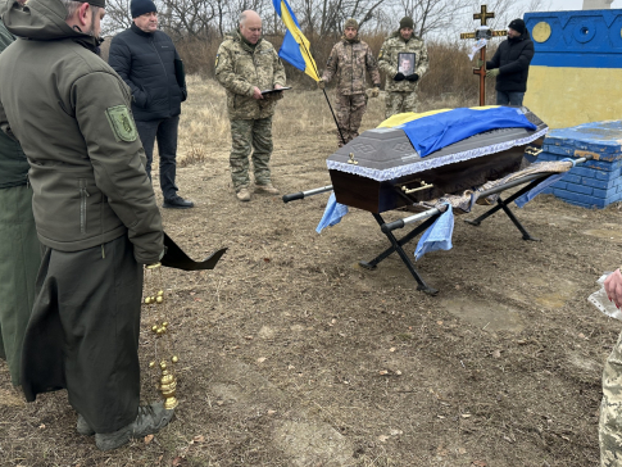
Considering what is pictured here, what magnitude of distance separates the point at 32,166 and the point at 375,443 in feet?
5.88

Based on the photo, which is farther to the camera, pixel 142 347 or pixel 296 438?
pixel 142 347

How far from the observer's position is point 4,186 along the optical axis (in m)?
2.42

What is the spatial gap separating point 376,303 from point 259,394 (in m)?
1.16

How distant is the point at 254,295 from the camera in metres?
3.69

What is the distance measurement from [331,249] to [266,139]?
194 centimetres

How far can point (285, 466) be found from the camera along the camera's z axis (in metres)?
2.23

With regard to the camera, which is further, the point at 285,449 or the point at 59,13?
the point at 285,449

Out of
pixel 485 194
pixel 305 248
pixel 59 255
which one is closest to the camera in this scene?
pixel 59 255

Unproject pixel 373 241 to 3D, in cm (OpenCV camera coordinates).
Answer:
(55, 7, 462)

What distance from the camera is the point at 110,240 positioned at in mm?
2017

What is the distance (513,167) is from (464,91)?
11.4m

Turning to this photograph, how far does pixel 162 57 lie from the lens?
484 cm

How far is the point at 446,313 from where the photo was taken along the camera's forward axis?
3412 millimetres

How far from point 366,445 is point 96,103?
1.75 metres

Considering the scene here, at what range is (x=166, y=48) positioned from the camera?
16.0ft

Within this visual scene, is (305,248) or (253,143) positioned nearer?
(305,248)

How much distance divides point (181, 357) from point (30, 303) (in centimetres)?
84

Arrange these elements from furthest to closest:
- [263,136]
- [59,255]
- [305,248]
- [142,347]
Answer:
[263,136] → [305,248] → [142,347] → [59,255]

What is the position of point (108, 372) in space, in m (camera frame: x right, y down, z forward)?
(-0.80, 0.55, 2.13)

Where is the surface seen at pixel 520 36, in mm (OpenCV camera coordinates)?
(2889, -2720, 7167)

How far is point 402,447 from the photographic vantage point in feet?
7.57

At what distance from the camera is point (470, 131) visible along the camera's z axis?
373 cm
